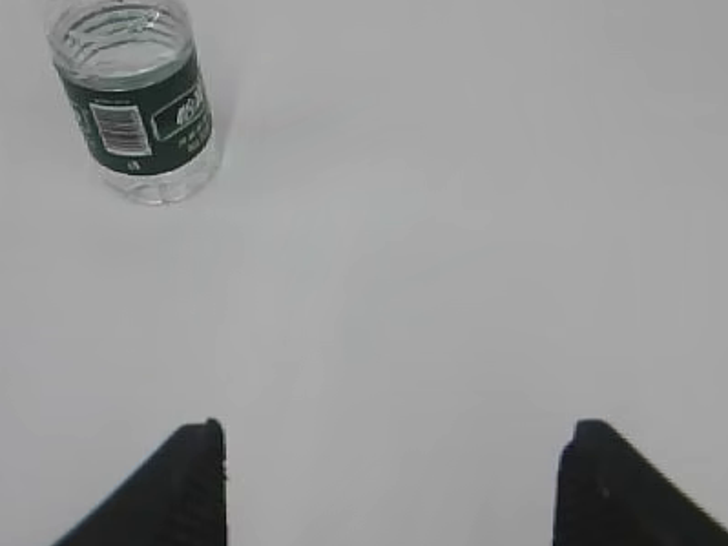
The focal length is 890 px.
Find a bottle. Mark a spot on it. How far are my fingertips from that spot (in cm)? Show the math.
Where the fingertips would meet: at (385, 452), depth: about 12.1 cm
Bottle: at (117, 19), depth: about 34.1 cm
Ahead = object depth - fingertip depth = 34.1 - 12.1 = 22.0 cm
Right of the fingertips: about -10.4 cm
Down from the fingertips: about -11.8 cm
Distance = sqrt(ahead^2 + right^2 + down^2) = sqrt(22.0^2 + (-10.4)^2 + (-11.8)^2) = 27.0 cm
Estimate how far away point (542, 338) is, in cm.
39.0
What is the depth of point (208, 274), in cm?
40.7
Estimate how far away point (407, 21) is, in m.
0.52
